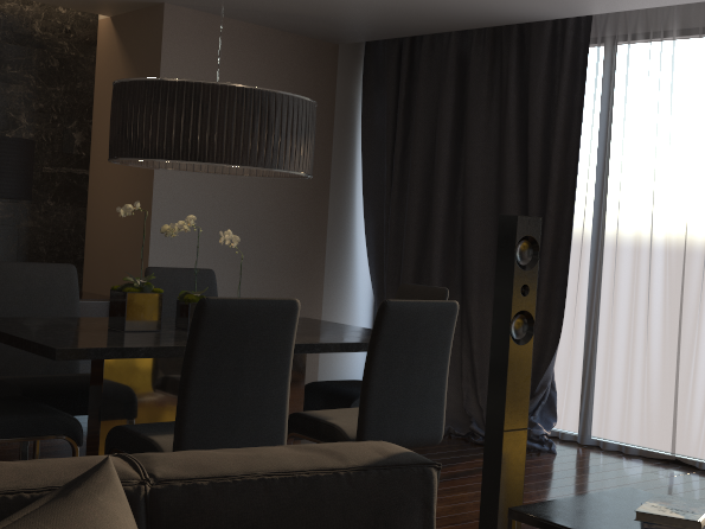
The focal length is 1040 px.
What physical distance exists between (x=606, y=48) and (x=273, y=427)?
363cm

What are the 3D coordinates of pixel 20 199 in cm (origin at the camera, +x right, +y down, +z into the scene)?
(-202, -40, 684)

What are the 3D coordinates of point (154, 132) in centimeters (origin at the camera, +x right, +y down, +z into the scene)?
(-72, -49, 403)

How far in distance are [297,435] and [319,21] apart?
3.35 metres

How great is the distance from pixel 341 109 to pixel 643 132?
7.59 feet

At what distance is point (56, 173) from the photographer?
7.20 meters

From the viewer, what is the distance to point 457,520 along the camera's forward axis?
175 inches

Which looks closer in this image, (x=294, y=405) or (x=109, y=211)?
(x=294, y=405)

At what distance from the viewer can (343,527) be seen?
236 centimetres

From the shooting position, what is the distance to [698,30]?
224 inches

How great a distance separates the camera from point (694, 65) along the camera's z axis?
569cm

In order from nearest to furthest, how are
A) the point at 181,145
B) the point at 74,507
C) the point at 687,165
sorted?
the point at 74,507 < the point at 181,145 < the point at 687,165

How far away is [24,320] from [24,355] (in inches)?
22.3

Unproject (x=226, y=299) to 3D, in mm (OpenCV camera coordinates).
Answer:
(-386, 110, 3369)

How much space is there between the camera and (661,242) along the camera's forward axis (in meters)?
5.82

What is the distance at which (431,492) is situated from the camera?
2495 mm

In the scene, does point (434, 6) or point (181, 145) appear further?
point (434, 6)

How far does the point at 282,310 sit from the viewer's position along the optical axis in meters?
3.48

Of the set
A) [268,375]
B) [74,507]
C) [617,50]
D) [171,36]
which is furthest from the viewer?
[171,36]

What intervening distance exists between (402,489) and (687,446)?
3.67 meters

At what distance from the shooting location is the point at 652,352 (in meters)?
5.81

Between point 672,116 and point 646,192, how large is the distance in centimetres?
46

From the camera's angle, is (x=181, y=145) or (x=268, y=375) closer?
(x=268, y=375)
